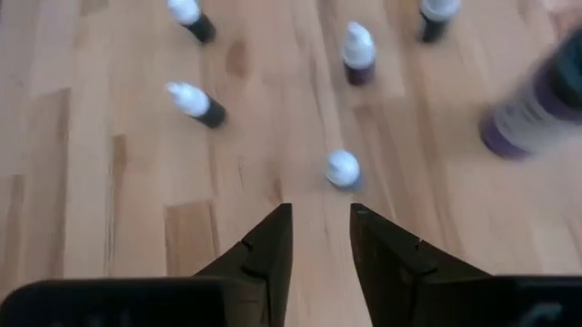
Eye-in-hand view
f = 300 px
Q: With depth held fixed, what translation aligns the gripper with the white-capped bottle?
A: right: 1.4 cm, up: 0.3 cm
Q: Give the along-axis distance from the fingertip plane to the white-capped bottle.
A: about 3.8 cm
